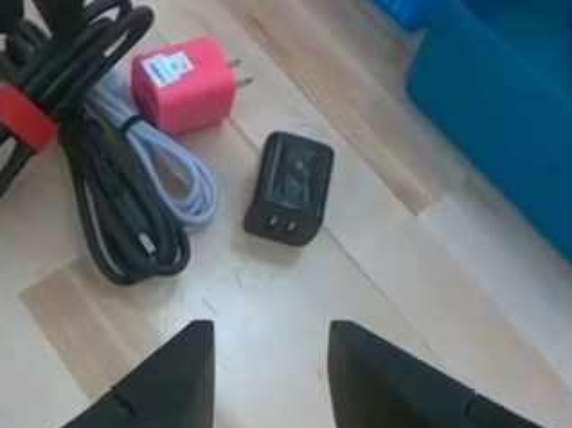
**how long is the small black adapter located at (x=290, y=200)
In meters, please.**
0.047

**How far from the camera would you say the small black adapter located at (x=290, y=200) is? In meters, please.**
0.245

**Could you tell me the width of the small black adapter located at (x=290, y=200)? In meters, please.**
0.030

